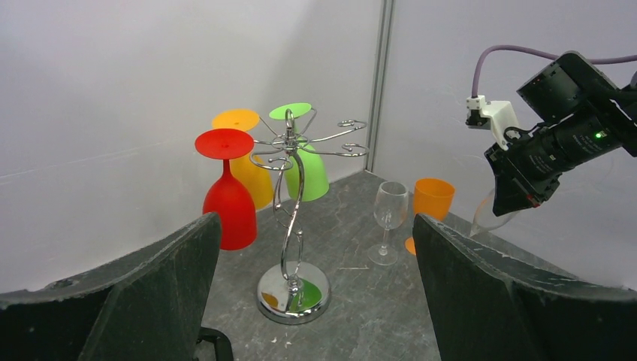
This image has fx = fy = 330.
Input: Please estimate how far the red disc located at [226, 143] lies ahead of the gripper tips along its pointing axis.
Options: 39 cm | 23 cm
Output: 23 cm
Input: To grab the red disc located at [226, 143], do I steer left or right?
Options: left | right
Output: left
